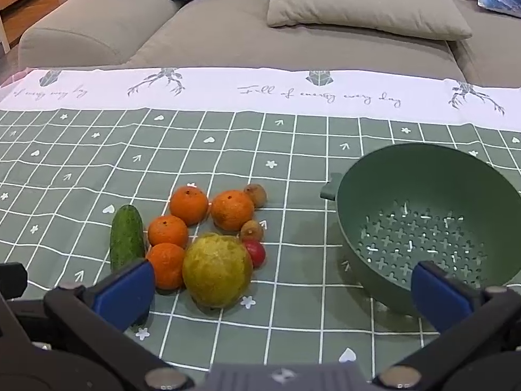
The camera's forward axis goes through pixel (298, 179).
Q: Provide the 3D position vector of the colander in the camera's frame, axes x right, y down, z forward, in m.
A: (0.171, 0.071, 0.434)
